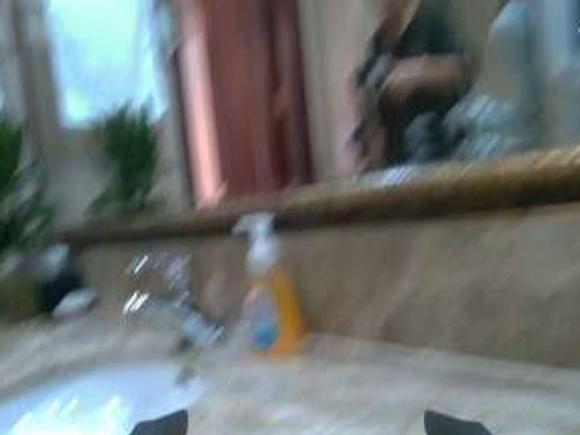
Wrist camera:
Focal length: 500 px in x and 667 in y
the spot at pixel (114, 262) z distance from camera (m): 1.3
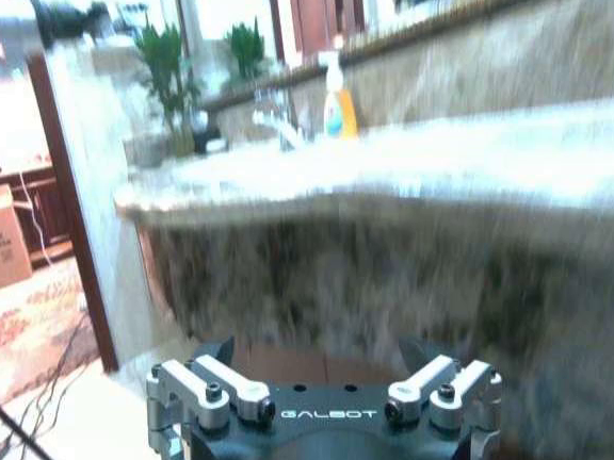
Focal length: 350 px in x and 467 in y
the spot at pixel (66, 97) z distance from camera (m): 1.6
